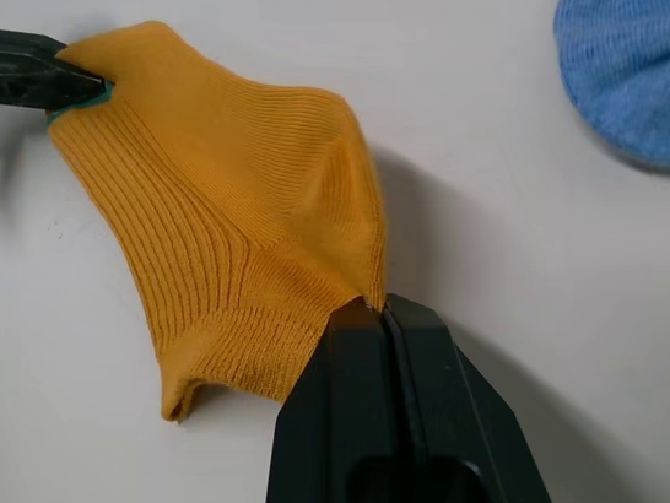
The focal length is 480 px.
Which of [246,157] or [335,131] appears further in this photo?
[246,157]

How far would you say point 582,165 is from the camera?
0.12 meters

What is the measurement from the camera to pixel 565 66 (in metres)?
0.12

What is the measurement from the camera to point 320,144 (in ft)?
0.41

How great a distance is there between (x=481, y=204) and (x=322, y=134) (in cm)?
4.5

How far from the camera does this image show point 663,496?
8.5cm

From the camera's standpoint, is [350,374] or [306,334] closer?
[350,374]

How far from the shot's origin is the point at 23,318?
7.28 inches

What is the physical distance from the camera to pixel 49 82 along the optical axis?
8.36 inches

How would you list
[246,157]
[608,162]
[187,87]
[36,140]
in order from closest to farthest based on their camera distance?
[608,162]
[246,157]
[187,87]
[36,140]

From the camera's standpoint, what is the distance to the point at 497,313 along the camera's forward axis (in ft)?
0.36

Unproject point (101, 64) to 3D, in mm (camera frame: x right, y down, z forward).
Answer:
(-103, -82, 212)

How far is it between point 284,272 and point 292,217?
0.01 m

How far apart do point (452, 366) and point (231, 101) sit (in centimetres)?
12.2

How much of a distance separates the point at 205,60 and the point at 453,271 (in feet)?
0.41

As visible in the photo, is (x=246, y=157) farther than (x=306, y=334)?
Yes

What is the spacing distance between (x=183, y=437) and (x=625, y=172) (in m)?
0.13

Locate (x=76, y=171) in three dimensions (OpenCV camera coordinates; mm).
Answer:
(-102, -32, 189)

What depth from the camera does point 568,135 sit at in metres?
0.12

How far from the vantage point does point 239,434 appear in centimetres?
11.7

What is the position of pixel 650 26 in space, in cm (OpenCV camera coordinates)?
(7.5, -5.4, 11.4)

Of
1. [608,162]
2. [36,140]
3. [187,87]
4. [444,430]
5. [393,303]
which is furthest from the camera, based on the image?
[36,140]
